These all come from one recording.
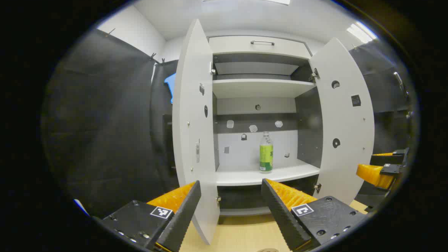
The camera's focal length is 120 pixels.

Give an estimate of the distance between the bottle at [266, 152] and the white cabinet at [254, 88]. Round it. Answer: About 32 centimeters.
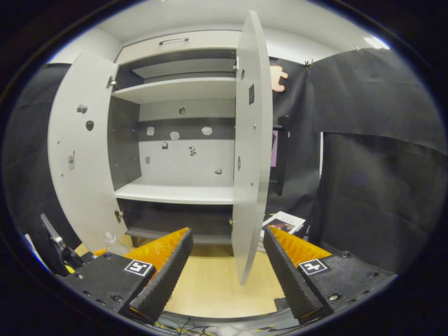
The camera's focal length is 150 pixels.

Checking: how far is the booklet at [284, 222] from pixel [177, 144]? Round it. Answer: About 69 centimeters.
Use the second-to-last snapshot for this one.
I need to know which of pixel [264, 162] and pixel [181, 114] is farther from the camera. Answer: Pixel [264, 162].
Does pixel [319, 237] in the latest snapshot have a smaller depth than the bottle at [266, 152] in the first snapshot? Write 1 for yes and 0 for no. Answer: 0
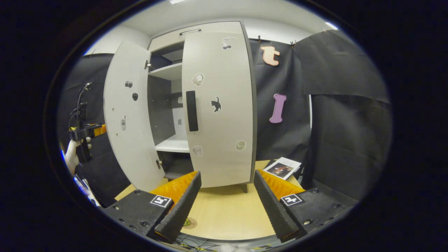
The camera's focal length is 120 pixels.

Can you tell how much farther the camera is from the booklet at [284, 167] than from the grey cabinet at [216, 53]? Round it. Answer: About 28 centimeters.
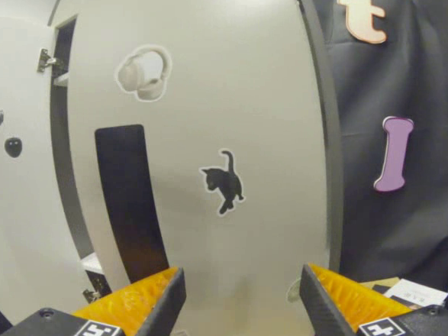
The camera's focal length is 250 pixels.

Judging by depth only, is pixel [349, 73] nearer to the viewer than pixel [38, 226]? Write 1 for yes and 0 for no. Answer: 0
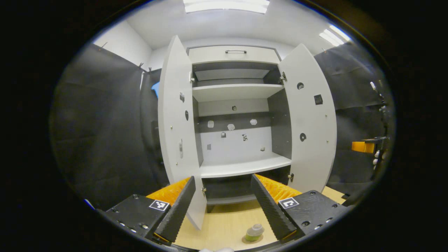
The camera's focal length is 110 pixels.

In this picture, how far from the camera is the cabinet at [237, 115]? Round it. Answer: About 71 centimeters.
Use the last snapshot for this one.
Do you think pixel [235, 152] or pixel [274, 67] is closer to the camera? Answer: Pixel [274, 67].
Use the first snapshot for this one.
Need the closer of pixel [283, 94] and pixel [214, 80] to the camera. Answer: Pixel [214, 80].
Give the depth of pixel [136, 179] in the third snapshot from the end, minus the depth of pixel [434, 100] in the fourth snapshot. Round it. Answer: -30 centimeters.
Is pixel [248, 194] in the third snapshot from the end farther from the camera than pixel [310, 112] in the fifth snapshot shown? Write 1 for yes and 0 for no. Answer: 1
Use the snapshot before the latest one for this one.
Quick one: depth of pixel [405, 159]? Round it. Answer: About 70 centimeters.
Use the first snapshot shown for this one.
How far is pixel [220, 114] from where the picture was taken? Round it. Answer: About 67 centimeters.
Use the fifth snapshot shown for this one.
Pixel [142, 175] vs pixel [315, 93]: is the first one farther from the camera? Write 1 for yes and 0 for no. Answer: 1
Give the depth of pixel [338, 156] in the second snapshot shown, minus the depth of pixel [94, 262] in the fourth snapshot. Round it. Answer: 27 centimeters.
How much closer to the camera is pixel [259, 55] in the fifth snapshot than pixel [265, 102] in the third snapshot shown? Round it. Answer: 47 centimeters.
